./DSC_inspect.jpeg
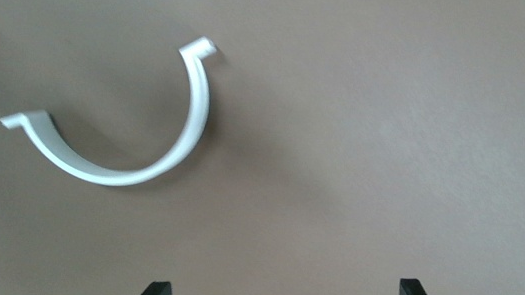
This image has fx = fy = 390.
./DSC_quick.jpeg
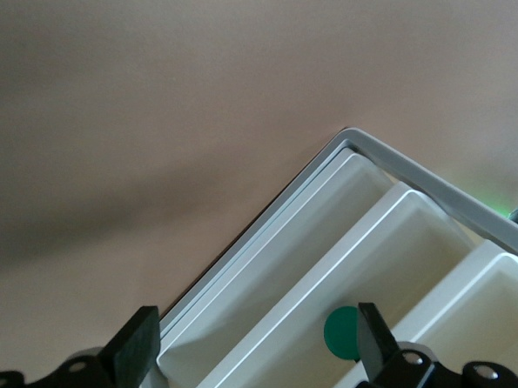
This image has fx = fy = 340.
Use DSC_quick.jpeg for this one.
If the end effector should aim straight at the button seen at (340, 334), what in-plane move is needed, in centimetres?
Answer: 5.6 centimetres right and 6.1 centimetres down.
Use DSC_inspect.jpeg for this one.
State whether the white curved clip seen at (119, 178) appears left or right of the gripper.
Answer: Left.
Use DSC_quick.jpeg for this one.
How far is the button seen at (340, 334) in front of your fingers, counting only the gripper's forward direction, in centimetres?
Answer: 8.9 centimetres.
